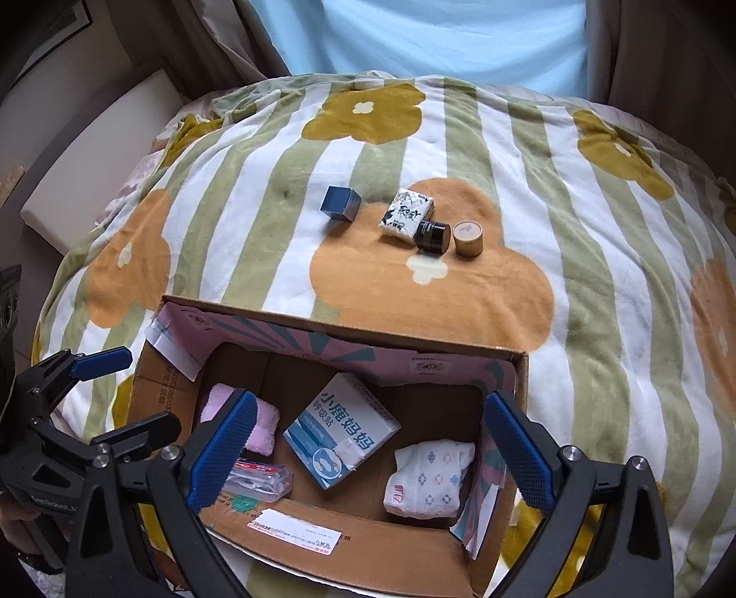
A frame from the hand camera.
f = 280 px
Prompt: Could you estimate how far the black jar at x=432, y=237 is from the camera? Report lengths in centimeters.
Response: Close to 29.7 centimeters.

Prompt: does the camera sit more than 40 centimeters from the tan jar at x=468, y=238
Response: no

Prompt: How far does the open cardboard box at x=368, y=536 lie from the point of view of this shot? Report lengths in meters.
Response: Roughly 0.166 meters.

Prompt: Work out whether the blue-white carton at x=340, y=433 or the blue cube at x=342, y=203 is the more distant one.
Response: The blue cube is deeper.

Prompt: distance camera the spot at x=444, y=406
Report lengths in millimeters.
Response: The depth is 234 millimeters.

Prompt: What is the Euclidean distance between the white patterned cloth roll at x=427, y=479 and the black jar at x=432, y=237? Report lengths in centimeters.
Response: Somewhere around 23.9 centimeters.

